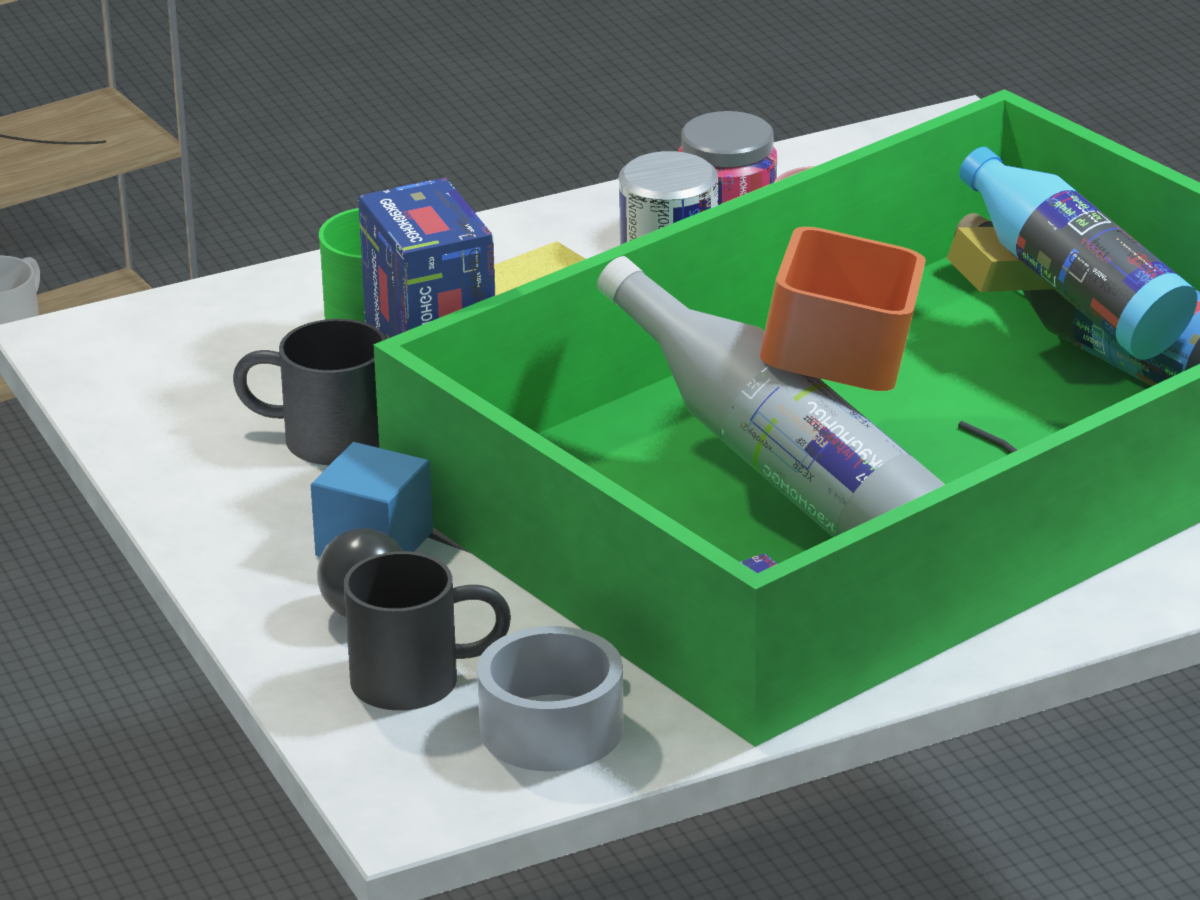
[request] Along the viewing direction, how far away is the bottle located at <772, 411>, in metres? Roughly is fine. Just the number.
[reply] 2.6
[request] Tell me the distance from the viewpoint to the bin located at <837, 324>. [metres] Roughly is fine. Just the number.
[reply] 2.6
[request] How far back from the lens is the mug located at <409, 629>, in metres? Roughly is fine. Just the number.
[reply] 2.5
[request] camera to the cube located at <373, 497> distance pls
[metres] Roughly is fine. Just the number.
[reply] 2.6
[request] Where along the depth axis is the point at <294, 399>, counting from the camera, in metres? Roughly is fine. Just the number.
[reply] 2.7
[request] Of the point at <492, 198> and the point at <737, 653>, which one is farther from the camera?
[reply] point at <492, 198>
